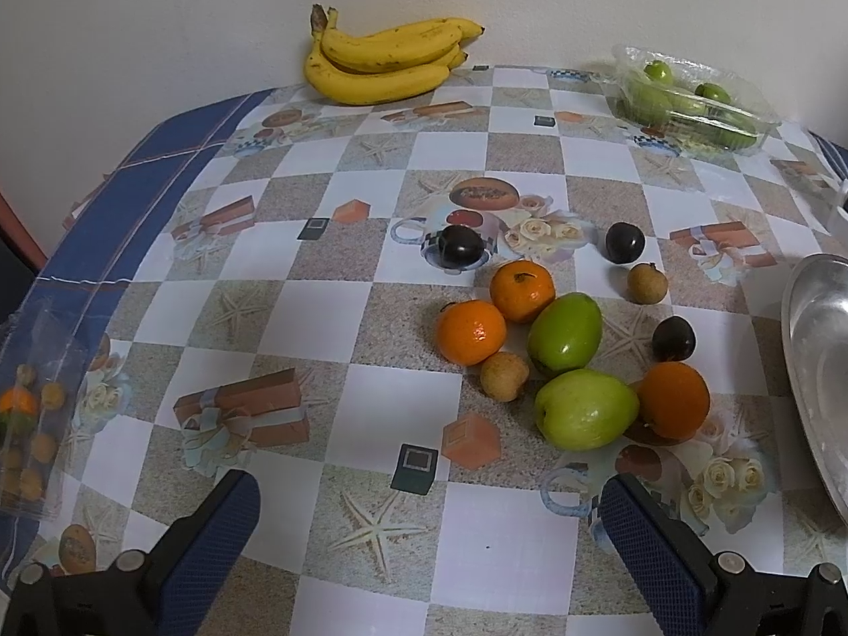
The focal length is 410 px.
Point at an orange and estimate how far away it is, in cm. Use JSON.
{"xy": [469, 336], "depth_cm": 20.6}
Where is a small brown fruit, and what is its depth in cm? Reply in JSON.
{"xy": [503, 375], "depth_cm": 20.0}
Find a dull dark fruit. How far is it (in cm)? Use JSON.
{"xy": [673, 342], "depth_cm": 20.2}
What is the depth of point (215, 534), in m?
0.080
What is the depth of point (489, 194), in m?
0.299
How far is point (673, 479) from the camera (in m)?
0.180
